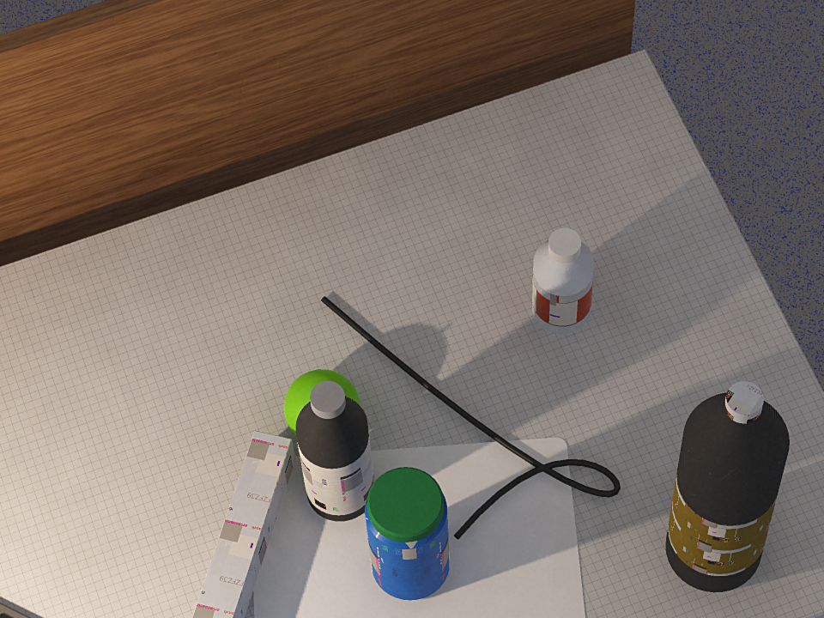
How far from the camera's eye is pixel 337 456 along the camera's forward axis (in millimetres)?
2064

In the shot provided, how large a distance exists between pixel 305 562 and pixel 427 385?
0.209 meters

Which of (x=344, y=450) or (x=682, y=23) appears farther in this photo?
(x=682, y=23)

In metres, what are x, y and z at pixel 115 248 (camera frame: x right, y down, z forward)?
(-0.293, -0.060, 2.334)

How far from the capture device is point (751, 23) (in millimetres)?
3522

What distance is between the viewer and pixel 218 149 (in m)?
2.392

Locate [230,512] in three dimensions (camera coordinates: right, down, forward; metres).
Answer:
(-0.165, 0.185, 2.144)

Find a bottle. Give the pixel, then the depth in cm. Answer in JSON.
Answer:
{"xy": [335, 453], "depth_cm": 206.2}

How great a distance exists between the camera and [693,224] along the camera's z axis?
232.6 cm

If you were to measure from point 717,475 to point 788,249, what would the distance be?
4.747 feet

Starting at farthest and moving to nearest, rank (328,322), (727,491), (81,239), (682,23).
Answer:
(682,23) > (81,239) > (328,322) > (727,491)

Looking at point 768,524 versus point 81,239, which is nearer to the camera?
point 768,524

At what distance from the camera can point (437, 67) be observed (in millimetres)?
2411

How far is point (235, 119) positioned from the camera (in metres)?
2.358

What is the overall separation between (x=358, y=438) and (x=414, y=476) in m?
0.063

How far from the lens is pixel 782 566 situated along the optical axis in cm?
215.3

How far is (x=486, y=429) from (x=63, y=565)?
411mm

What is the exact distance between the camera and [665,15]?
3.534 metres
